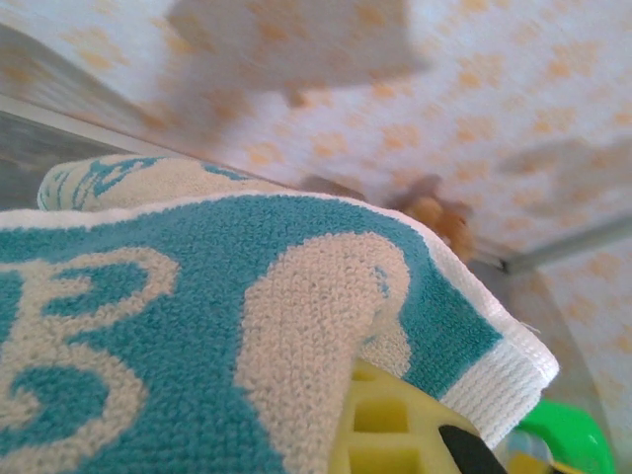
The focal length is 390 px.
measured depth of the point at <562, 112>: 0.471 meters
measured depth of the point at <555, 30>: 0.375 meters
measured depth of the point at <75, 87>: 0.432 meters
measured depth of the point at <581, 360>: 0.718 meters
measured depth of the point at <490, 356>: 0.091 meters
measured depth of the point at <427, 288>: 0.094 meters
